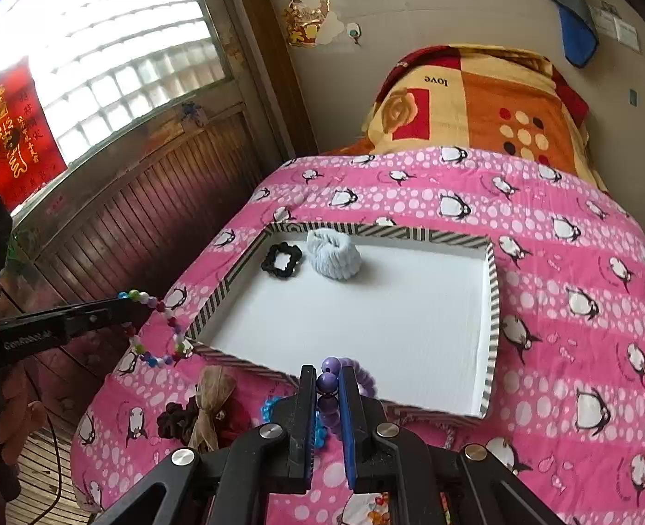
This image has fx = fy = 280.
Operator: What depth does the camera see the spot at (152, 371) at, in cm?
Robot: about 31.6 centimeters
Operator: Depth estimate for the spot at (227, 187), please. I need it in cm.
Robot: about 70.4 centimeters
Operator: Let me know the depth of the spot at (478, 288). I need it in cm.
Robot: about 30.0 centimeters
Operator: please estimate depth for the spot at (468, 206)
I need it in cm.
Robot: about 40.6 centimeters
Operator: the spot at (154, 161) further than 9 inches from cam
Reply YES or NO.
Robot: YES
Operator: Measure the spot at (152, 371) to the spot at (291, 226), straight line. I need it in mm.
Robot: about 294 millimeters
